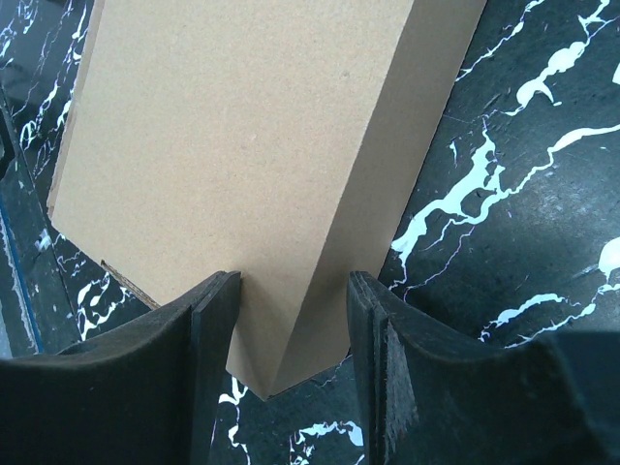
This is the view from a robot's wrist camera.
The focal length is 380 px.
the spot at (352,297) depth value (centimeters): 13.4
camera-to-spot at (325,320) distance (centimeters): 15.2
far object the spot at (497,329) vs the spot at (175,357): spot at (497,329)
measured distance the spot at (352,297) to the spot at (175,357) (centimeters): 6.8
